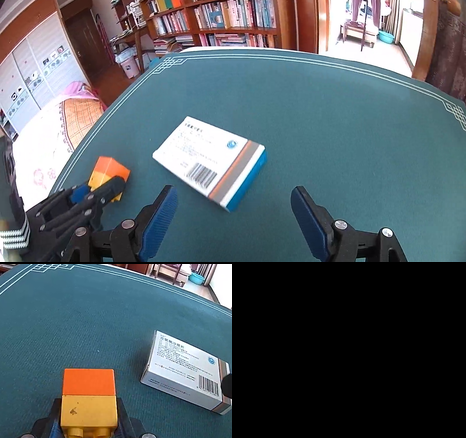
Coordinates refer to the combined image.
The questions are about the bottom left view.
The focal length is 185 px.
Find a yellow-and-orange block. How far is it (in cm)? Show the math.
Position in the image: (89, 402)
Opposite edges: (61, 406), (116, 406)
Span in pixels = 116 - 61 = 55 px
Physical span ≈ 3.1 cm
Depth = focal length * physical span / span in pixels = 185 * 3.1 / 55 = 10.4 cm
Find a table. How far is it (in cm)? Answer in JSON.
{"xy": [35, 336], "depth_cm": 19.0}
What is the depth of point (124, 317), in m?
0.236
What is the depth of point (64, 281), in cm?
28.7
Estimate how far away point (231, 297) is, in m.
2.211
